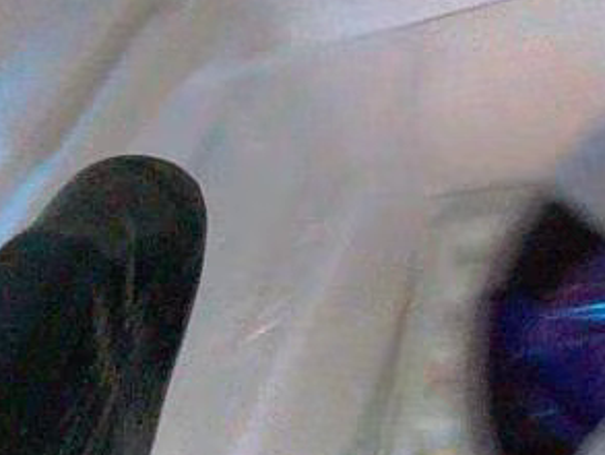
Nearer to camera: pixel 393,373, or pixel 110,61?
[a] pixel 393,373
[b] pixel 110,61
b
Given 0.2 metres, is pixel 34,73 nearer the camera than that?
[a] No
[b] Yes
a
Is pixel 182,323 further away from the camera than pixel 424,367?
[a] No
[b] Yes
a
Find the distance between pixel 34,73 and pixel 393,373.
[a] 0.22 metres
[b] 0.34 metres
a
Say how far pixel 110,61 is from pixel 424,367.
[a] 0.32 metres
[b] 0.21 metres
b
From the camera's point of view, is pixel 395,451 more than 0.3 metres away?
[a] No
[b] Yes
b
Determine whether pixel 46,141 is located at a distance greater than 0.7 metres from the camera.
[a] No
[b] Yes
a
